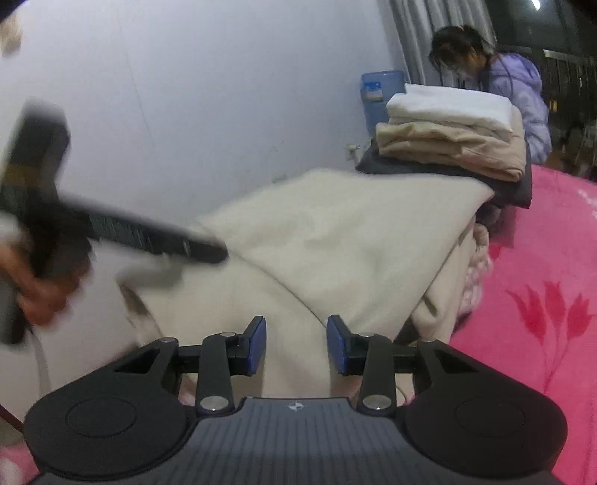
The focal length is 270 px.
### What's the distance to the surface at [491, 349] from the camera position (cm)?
~19.7 cm

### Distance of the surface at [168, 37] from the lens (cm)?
~66.1 cm

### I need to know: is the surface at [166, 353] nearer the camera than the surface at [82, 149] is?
Yes

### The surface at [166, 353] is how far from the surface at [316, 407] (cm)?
~4.9 cm

